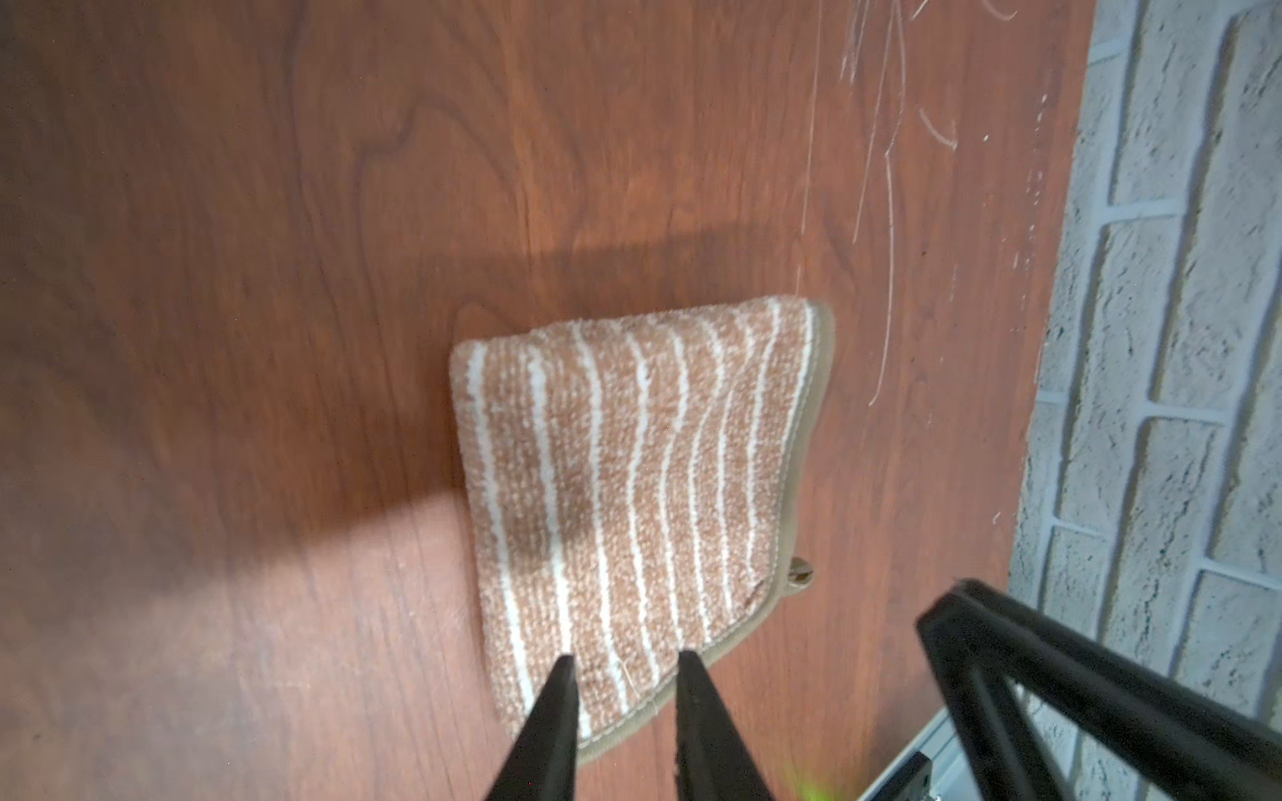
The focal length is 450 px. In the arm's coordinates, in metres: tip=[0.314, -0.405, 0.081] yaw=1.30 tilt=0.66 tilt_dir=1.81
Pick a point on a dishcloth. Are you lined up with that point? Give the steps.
Dishcloth: pixel (634, 426)
Going straight down, the gripper lands at: (542, 566)
Offset right in the image ≈ 0.029 m
Offset up in the image ≈ 0.037 m
Image right, in the arm's axes = (cos(yaw), sin(yaw)) = (cos(1.30), sin(1.30)) = (0.267, 0.964)
Image up, in the arm's axes = (-sin(yaw), cos(yaw)) = (-0.964, 0.267)
Move = offset right × image right + offset up × image up = 0.029 × (0.267, 0.964) + 0.037 × (-0.964, 0.267) = (-0.028, 0.038) m
Goal = tip + move = (0.314, -0.405) + (-0.028, 0.038) = (0.286, -0.367) m
Length of the move = √((-0.028)² + 0.038²) = 0.047 m
Lined up (within 0.02 m)? 0.047 ≥ 0.02, so no
